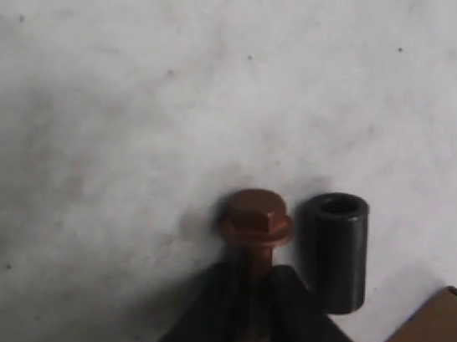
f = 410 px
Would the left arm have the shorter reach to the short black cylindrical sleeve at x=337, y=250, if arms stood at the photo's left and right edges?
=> no
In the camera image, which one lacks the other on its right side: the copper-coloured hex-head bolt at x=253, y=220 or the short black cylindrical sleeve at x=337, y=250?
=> the short black cylindrical sleeve
